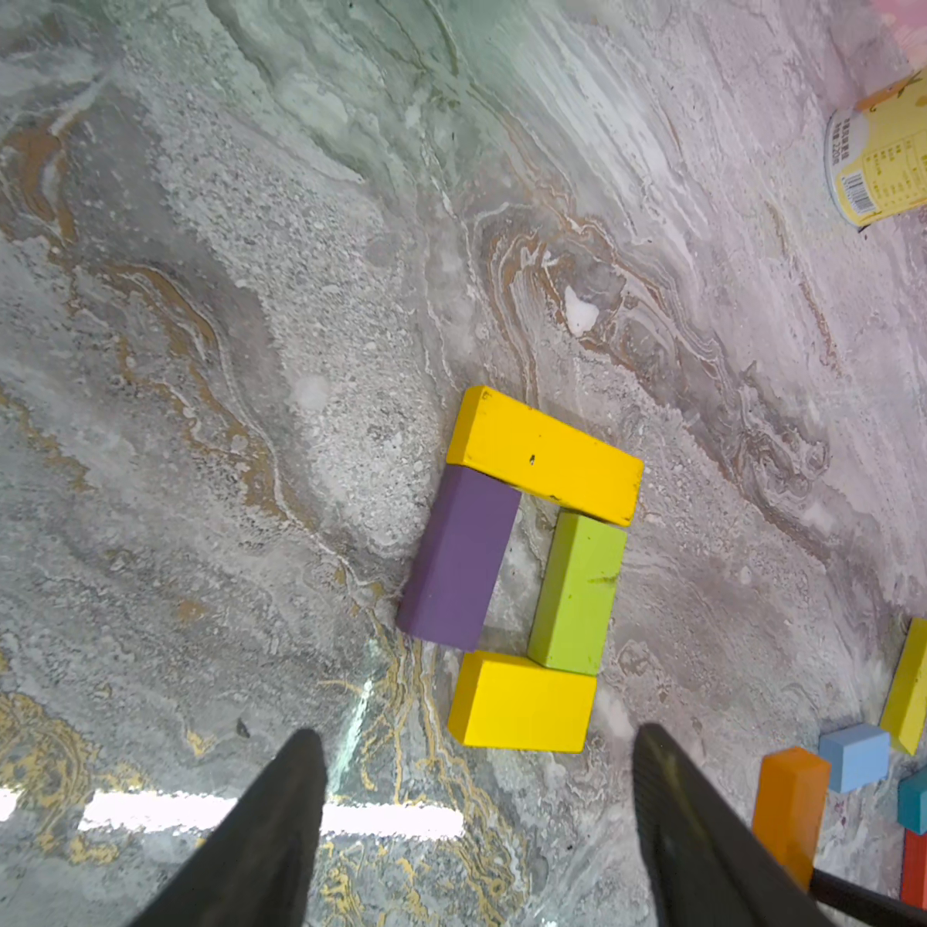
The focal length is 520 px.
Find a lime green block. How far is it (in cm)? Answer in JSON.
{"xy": [575, 600], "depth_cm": 21.9}
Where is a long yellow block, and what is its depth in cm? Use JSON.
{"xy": [509, 442], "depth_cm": 20.1}
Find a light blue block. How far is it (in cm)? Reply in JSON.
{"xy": [853, 748], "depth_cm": 33.2}
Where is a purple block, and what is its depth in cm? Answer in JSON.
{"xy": [463, 548], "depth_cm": 19.2}
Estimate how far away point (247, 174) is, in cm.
16.9
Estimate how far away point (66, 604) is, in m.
0.146
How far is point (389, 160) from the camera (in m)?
0.192
